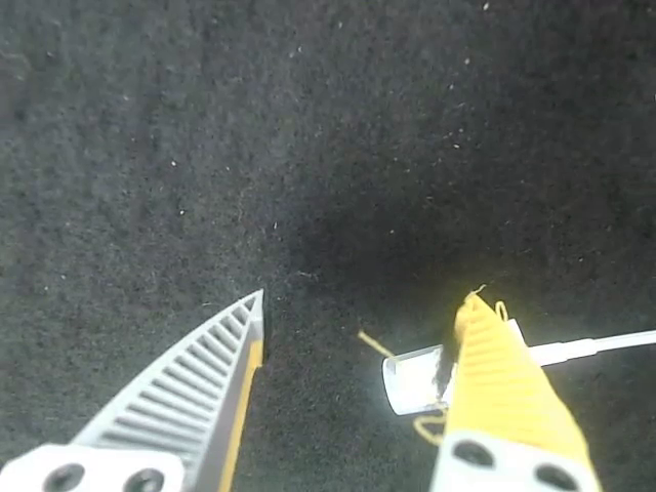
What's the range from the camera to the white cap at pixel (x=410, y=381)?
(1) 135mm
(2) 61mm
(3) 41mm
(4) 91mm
(1)
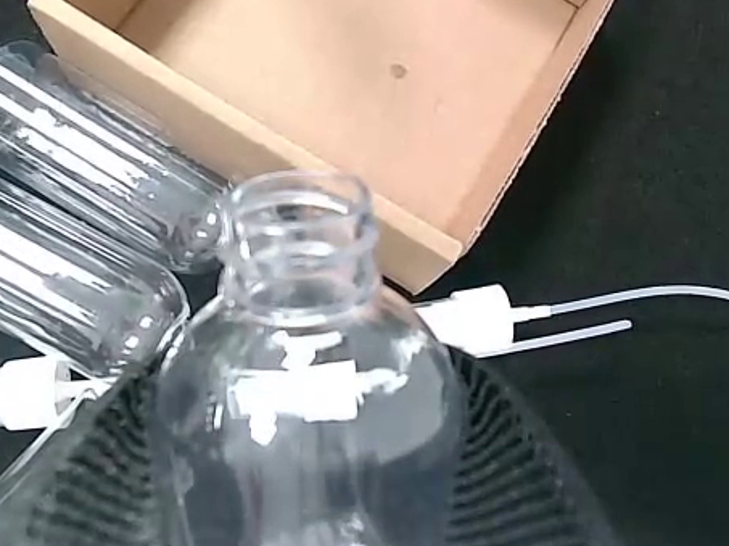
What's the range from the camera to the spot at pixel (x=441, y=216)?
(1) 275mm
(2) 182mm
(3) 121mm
(1)
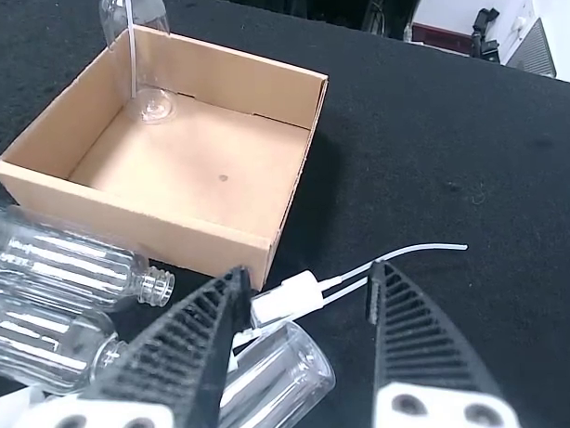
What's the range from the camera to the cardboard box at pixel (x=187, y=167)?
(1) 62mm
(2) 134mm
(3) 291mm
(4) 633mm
(3)
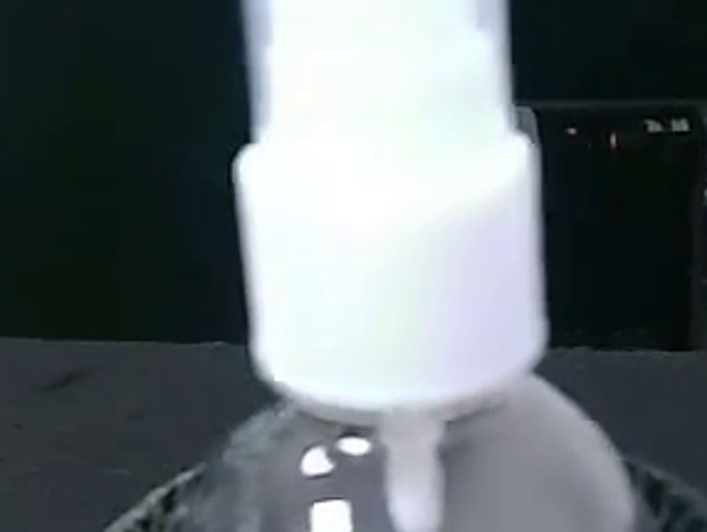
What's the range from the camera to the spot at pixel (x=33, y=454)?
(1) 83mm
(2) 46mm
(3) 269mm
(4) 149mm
(3)
